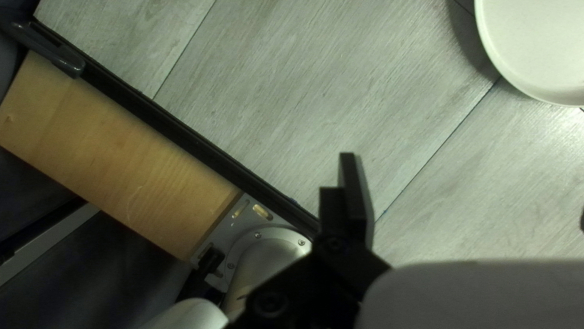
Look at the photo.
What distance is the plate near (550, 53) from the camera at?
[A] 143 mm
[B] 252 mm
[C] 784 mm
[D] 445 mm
[D] 445 mm
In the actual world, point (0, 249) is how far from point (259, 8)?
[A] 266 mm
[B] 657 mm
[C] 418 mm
[C] 418 mm
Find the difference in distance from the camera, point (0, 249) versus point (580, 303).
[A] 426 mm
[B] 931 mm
[A] 426 mm
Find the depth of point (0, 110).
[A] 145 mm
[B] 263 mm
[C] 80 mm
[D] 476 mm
[D] 476 mm
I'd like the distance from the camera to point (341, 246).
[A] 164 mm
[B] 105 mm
[B] 105 mm
